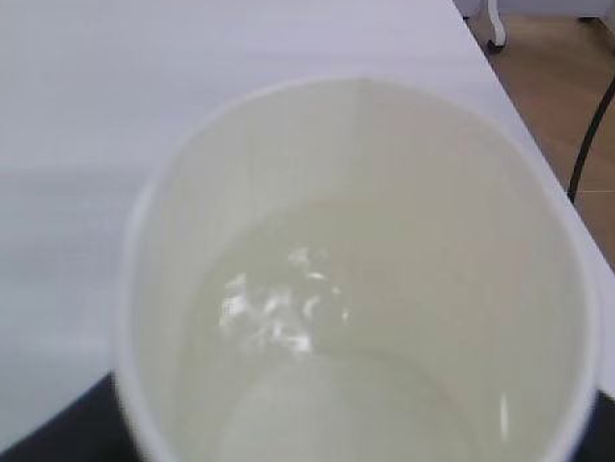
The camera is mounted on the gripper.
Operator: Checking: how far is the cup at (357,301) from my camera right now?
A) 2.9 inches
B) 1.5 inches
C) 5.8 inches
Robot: C)
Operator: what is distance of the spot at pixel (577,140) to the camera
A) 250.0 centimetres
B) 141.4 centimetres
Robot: B)
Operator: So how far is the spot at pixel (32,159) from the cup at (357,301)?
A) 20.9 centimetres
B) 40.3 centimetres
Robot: A)
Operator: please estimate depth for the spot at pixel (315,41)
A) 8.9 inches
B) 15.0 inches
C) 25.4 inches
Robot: B)
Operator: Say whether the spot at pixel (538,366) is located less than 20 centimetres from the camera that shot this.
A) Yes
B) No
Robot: A)
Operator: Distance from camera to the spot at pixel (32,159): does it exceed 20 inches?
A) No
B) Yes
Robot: A)
